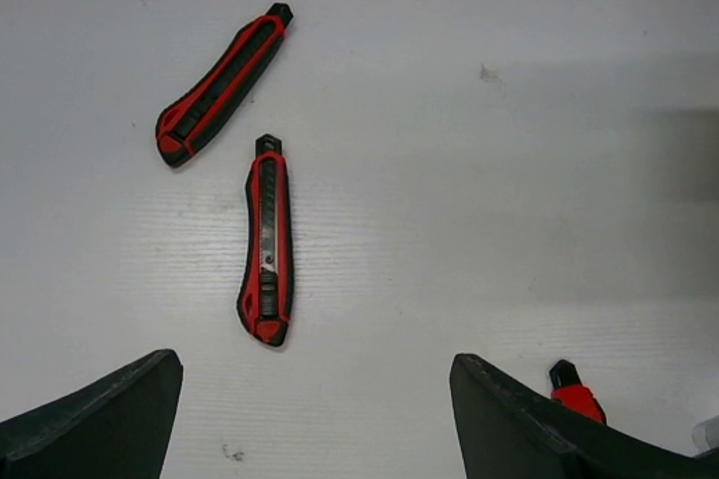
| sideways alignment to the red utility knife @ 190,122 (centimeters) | 10.5 left |
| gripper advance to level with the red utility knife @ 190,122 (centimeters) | 28.0 |
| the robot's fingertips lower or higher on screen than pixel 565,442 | higher |
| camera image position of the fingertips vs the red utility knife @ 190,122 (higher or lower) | lower |
